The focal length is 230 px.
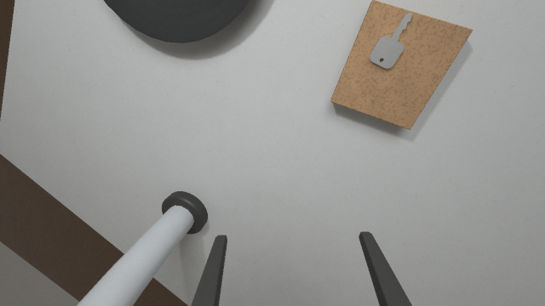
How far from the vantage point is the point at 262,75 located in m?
0.309

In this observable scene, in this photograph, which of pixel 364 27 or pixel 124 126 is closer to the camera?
pixel 364 27

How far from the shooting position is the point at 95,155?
18.16 inches

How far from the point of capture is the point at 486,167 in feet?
0.930

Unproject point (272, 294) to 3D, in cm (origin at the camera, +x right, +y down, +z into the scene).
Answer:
(-0.1, 30.5, 49.8)

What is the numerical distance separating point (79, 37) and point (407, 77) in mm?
467

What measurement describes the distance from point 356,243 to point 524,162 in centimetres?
23.6

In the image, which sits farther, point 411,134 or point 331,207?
point 331,207

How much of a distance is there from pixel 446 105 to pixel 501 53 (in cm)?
6.5

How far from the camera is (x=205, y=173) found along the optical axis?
406 millimetres

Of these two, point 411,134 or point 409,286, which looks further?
point 409,286

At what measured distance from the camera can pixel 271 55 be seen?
29.5 centimetres

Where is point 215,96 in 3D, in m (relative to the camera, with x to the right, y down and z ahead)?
(-0.083, -0.083, 0.339)

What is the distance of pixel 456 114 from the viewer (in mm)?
268

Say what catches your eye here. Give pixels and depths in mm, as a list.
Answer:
- key (389, 46): 237 mm
- box (409, 71): 244 mm

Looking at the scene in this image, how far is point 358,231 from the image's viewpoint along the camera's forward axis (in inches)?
14.63

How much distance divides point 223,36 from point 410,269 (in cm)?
45.1

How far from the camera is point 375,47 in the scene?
0.788 feet
